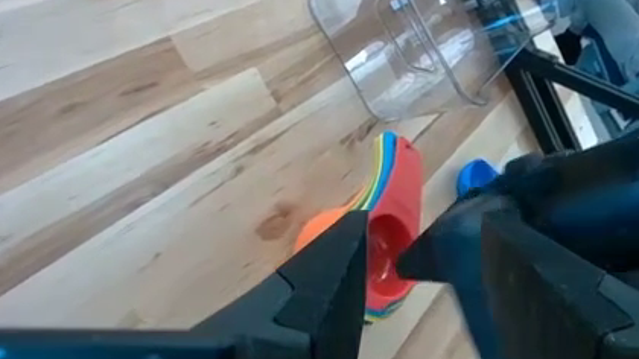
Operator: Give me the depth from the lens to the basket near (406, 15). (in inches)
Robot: ~14.2 in
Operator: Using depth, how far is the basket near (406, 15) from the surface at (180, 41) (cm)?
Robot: ~16.5 cm
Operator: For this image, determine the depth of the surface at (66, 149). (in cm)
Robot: ~30.4 cm
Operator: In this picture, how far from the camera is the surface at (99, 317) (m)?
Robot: ~0.301 m
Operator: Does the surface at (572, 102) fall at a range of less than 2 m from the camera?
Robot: yes
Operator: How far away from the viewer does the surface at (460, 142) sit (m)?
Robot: ~0.538 m
